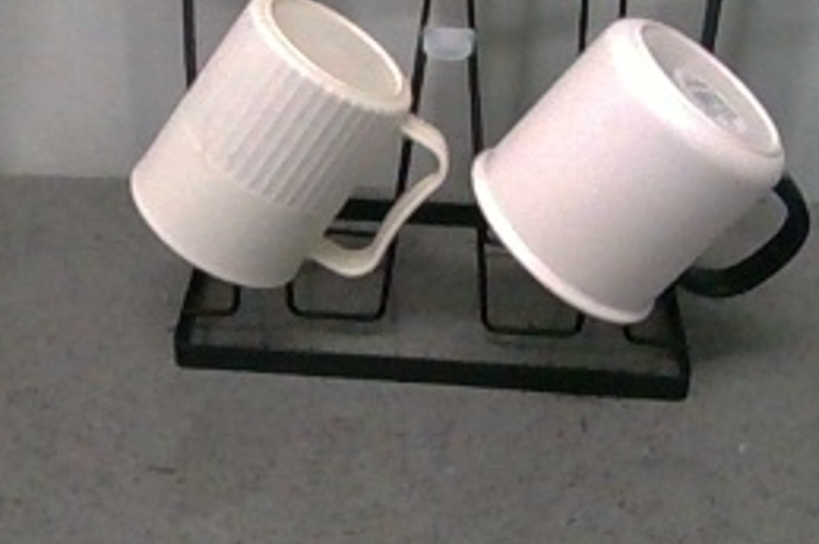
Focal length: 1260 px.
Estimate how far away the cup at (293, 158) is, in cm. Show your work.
Actual size ~ 11.3 cm
Opposite edges: (207, 272), (378, 49)
Apparent size = sqrt((378 - 207)**2 + (272 - 49)**2) = 281 px
Depth = focal length * actual size / apparent size = 1260 * 11.3 / 281 = 50.7 cm
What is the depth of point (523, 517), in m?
0.475
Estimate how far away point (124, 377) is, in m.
0.548
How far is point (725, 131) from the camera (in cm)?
45.3
